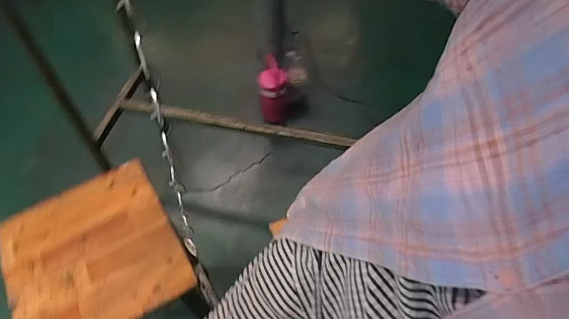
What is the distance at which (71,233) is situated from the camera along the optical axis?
699 millimetres

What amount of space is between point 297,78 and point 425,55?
0.62 metres

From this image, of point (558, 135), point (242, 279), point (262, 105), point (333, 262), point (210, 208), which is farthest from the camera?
point (262, 105)

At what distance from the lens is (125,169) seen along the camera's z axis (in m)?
0.78

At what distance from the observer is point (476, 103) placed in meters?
0.25

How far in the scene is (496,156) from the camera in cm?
24.2

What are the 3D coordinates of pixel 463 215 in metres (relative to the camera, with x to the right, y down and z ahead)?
(0.114, 0.036, 0.265)

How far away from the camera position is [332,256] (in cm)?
46.2

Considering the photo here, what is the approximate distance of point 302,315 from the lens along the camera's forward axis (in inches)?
19.89

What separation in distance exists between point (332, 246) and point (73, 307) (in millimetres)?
456

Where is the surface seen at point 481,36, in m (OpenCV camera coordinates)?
(0.113, -0.071, 0.241)

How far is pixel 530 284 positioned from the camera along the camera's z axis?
0.24 m

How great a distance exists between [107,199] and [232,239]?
2.297 ft

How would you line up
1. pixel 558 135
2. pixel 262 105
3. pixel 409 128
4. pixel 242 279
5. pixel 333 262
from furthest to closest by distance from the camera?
pixel 262 105
pixel 242 279
pixel 333 262
pixel 409 128
pixel 558 135

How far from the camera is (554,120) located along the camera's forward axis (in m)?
0.21

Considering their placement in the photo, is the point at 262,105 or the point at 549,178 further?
the point at 262,105

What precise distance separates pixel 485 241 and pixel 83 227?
2.210 feet

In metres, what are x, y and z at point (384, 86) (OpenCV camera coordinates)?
(0.432, -0.321, 1.795)

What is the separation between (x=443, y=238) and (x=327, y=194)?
0.22 meters

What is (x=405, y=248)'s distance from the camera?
1.023ft

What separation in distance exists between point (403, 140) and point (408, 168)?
2.5 cm

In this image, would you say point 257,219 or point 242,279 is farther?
point 257,219

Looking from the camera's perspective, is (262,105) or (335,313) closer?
(335,313)
